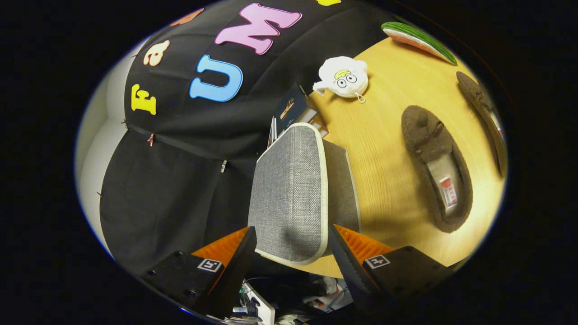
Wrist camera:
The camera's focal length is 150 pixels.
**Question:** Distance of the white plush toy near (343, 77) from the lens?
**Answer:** 0.327 m or so.

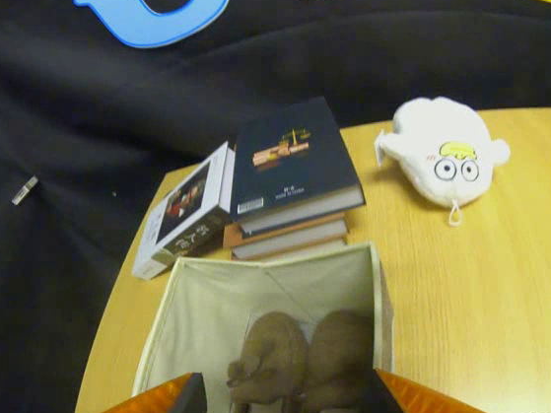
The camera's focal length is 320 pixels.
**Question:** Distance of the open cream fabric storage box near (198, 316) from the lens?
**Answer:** 0.324 m or so.

